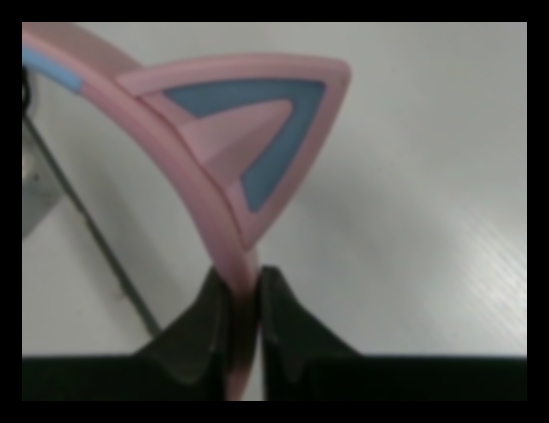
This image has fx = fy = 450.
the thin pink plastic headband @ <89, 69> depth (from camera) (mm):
96
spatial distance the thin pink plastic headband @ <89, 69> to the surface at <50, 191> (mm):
411
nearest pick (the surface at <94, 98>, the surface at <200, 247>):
surface at <94, 98>
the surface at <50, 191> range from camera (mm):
457
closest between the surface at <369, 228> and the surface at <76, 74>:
surface at <76, 74>
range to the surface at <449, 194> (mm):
333
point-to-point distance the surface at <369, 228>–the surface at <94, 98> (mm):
280
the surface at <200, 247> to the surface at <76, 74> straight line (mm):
312
